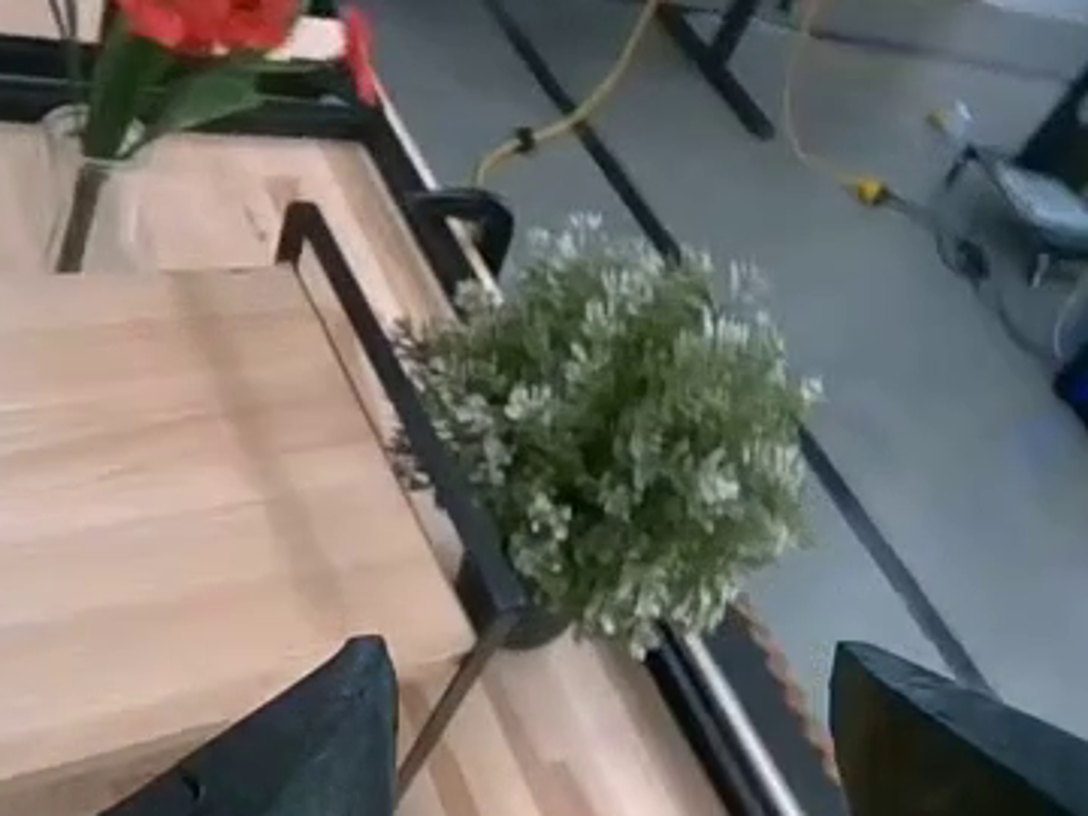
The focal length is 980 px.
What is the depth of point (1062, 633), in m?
2.091
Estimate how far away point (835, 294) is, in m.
2.635
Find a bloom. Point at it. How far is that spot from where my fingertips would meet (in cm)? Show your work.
Where the fingertips would meet: pixel (634, 676), depth: about 10.9 cm
Bloom: pixel (194, 19), depth: about 33.4 cm
Forward = object depth - fingertip depth = 33.4 - 10.9 = 22.5 cm
Right of the fingertips: about -12.9 cm
Down from the fingertips: about -18.7 cm
Total distance = sqrt(forward^2 + right^2 + down^2) = sqrt(22.5^2 + (-12.9)^2 + (-18.7)^2) = 32.0 cm
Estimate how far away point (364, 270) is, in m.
0.670
